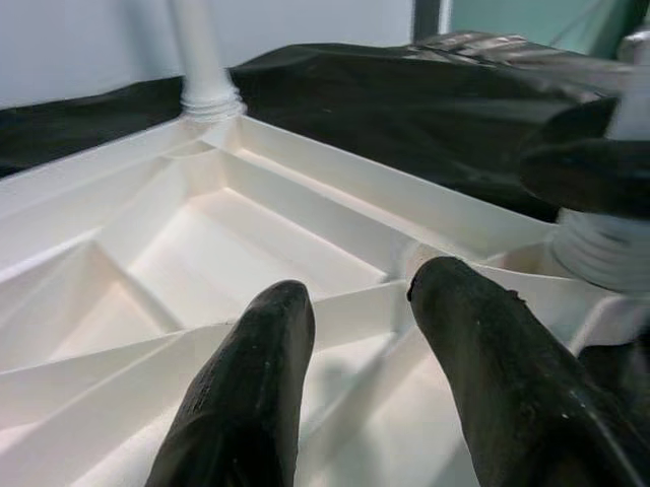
Need to know the nearer one: the spot at pixel (418,146) or the spot at pixel (447,344).
That's the spot at pixel (447,344).

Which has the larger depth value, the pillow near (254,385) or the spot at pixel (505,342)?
I can't see the pillow here.

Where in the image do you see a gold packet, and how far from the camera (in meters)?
I don't see the gold packet anywhere in the frame.

Locate the ribbed underside and estimate the distance from the camera (meters).
(253,233), 0.251 metres

Straight-line distance, the spot at pixel (468,337) to the spot at pixel (372,420)? Use meters.
0.087 metres or so.

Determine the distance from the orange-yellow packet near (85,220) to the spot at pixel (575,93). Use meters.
I don't see an orange-yellow packet.

